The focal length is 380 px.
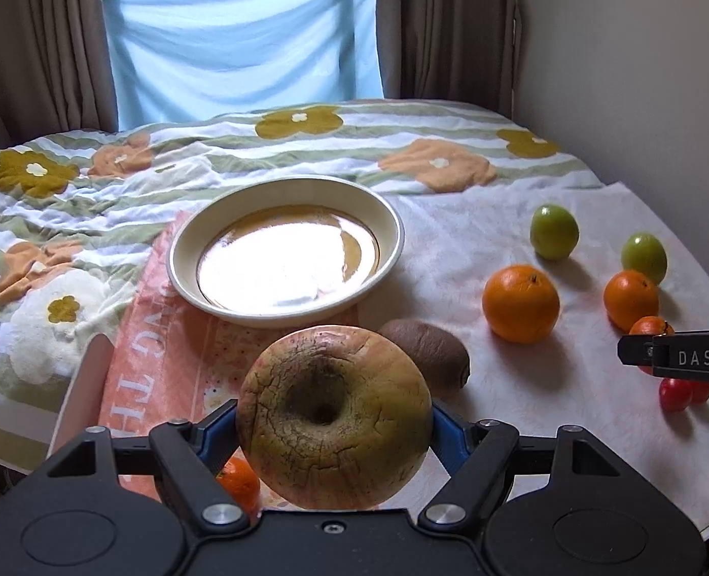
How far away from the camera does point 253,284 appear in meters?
0.307

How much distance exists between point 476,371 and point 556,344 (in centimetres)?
7.8

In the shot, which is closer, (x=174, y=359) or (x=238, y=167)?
(x=174, y=359)

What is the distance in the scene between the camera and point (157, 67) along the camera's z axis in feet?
4.008

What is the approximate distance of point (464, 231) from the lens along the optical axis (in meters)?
0.367

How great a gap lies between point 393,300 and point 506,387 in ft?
0.364

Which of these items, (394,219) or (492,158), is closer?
(394,219)

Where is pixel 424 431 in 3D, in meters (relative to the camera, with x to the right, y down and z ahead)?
(0.023, 0.045, 0.113)

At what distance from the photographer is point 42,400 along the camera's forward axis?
450 millimetres

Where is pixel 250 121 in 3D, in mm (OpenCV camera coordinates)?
(-320, -535, 1088)

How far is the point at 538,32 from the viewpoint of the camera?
106.6 cm

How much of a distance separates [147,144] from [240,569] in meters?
1.275

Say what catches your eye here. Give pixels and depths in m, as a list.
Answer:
- orange towel [160, 363]: 0.252 m
- flowered blanket [89, 180]: 0.912 m
- small tangerine [239, 482]: 0.170 m
- cream bowl [286, 211]: 0.384 m
- brown kiwi [428, 353]: 0.222 m
- large yellow-pink apple [334, 416]: 0.112 m

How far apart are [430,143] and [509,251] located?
716 mm

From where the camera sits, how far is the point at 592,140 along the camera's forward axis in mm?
1007

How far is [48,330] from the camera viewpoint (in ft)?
1.615

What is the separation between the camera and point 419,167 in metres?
0.869

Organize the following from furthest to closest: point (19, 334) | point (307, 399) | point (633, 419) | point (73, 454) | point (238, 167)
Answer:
point (238, 167), point (19, 334), point (633, 419), point (307, 399), point (73, 454)
